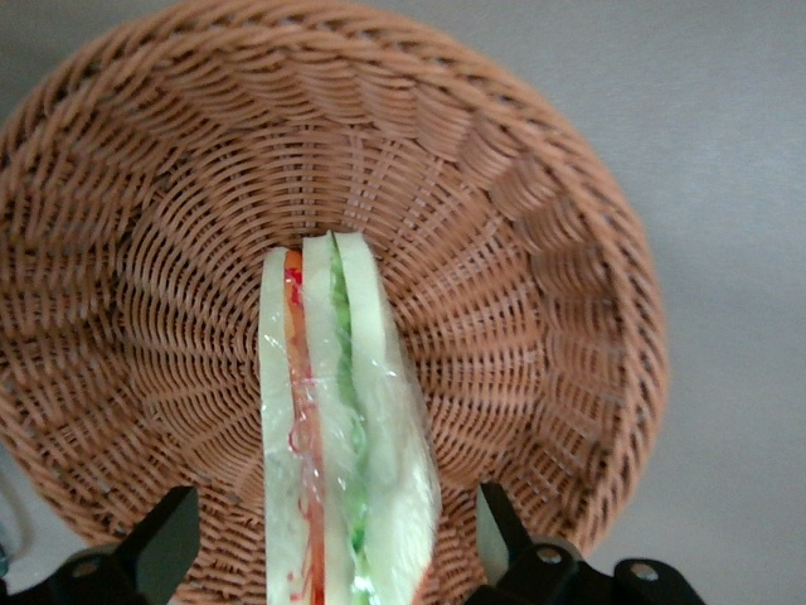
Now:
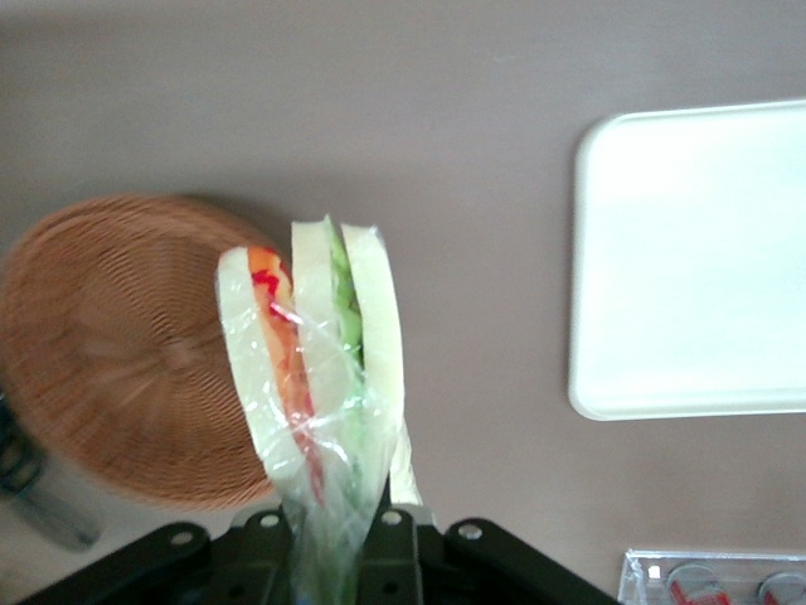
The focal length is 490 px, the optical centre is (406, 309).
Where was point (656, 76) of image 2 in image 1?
out of view
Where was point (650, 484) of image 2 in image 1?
out of view
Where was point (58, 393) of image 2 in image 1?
[48, 349]
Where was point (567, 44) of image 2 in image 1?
out of view
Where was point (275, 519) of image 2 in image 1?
on the gripper
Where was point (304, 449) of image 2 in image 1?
moved
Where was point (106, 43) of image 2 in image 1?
out of view
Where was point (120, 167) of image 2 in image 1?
out of view
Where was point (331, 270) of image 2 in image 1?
moved
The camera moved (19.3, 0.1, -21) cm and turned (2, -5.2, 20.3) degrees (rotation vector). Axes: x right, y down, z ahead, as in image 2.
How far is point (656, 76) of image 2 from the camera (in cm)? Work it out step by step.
Same point in image 1: out of view, so can't triangulate
Estimated depth ≈ 37.1 cm
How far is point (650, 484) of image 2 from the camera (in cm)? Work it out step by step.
Same point in image 1: out of view, so can't triangulate
Estimated depth ≈ 48.3 cm
